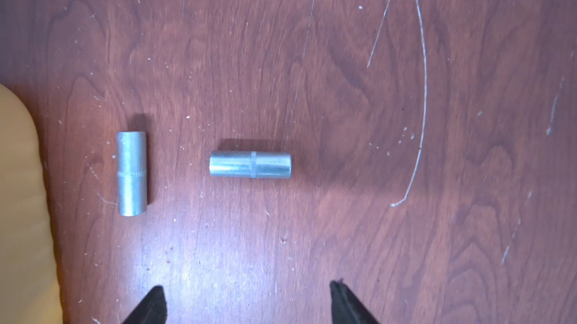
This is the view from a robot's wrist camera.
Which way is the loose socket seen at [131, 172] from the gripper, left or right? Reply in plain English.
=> That's left.
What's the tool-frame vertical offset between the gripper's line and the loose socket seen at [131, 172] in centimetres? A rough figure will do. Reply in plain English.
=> 1 cm up relative to the gripper axis.
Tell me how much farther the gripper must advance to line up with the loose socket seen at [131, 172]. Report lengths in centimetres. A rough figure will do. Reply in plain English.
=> About 7 cm, forward only.
